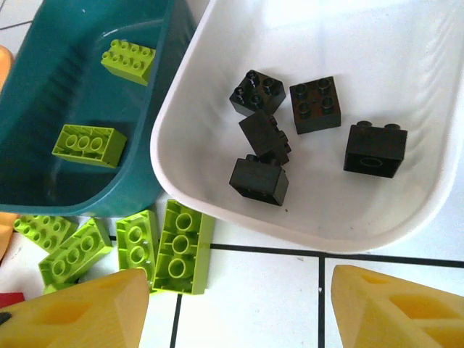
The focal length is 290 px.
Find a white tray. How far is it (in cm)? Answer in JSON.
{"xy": [406, 225], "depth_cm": 12.2}
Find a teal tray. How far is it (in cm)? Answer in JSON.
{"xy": [43, 167], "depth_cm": 28.0}
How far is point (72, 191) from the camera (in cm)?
27.0
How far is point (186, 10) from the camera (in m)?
0.252
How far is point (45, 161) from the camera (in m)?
0.283
